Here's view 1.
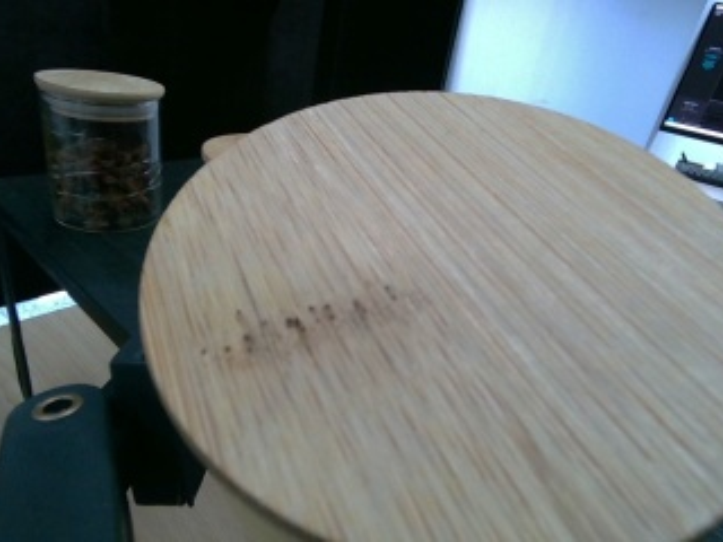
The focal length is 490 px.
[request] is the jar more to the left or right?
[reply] Left.
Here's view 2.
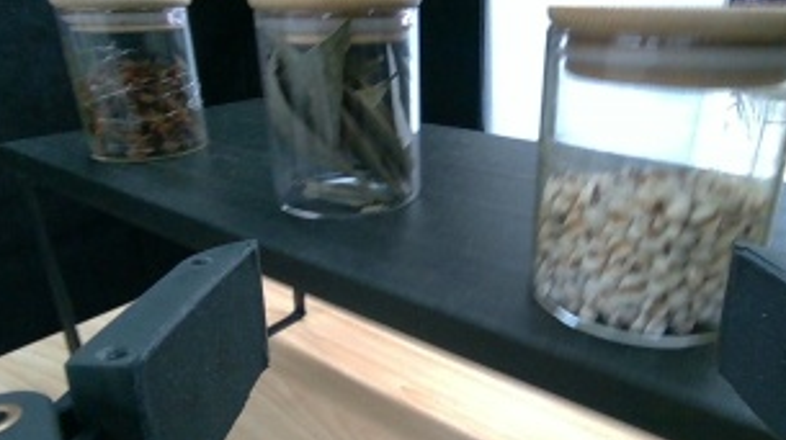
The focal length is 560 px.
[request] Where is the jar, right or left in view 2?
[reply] Right.
